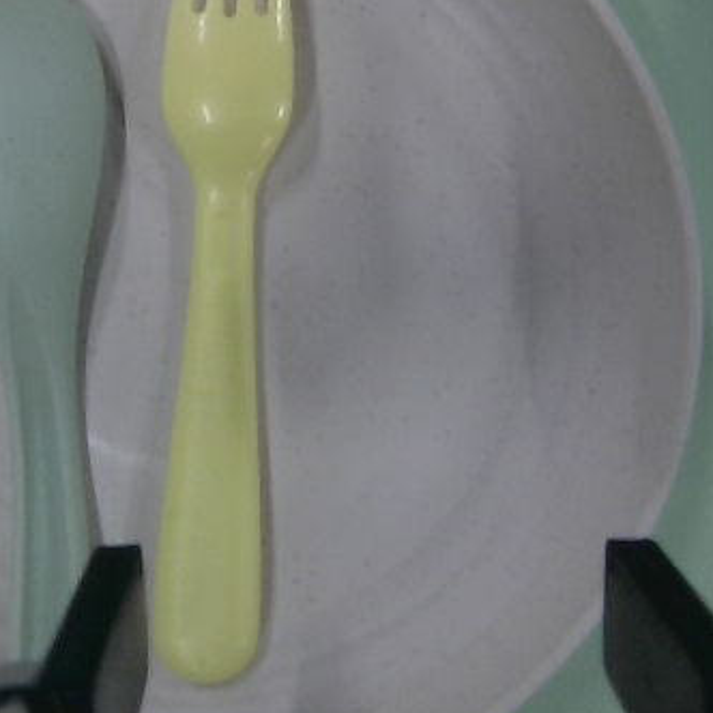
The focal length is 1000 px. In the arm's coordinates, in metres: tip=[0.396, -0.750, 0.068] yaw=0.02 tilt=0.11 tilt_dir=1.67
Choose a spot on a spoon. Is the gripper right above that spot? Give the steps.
Spoon: pixel (18, 82)
Where the gripper would land: (356, 494)
Gap right in the picture ≈ -0.069 m
Gap up in the picture ≈ 0.089 m
Picture right, in the arm's axes = (cos(yaw), sin(yaw)) = (cos(0.02), sin(0.02)) = (1.000, 0.020)
Picture up, in the arm's axes = (-sin(yaw), cos(yaw)) = (-0.020, 1.000)
Move = gap right × picture right + gap up × picture up = -0.069 × (1.000, 0.020) + 0.089 × (-0.020, 1.000) = (-0.071, 0.088) m
Target = tip + move = (0.396, -0.750) + (-0.071, 0.088) = (0.325, -0.662) m
Length of the move = √((-0.071)² + 0.088²) = 0.113 m
Lined up (within 0.02 m)? 0.113 ≥ 0.02, so no
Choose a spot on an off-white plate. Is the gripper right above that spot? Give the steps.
Off-white plate: pixel (479, 250)
Where the gripper would land: (356, 494)
Gap right in the picture ≈ 0.027 m
Gap up in the picture ≈ 0.052 m
Picture right, in the arm's axes = (cos(yaw), sin(yaw)) = (cos(0.02), sin(0.02)) = (1.000, 0.020)
Picture up, in the arm's axes = (-sin(yaw), cos(yaw)) = (-0.020, 1.000)
Move = gap right × picture right + gap up × picture up = 0.027 × (1.000, 0.020) + 0.052 × (-0.020, 1.000) = (0.026, 0.053) m
Target = tip + move = (0.396, -0.750) + (0.026, 0.053) = (0.422, -0.697) m
Length of the move = √(0.026² + 0.053²) = 0.059 m
Lined up (within 0.02 m)? 0.059 ≥ 0.02, so no
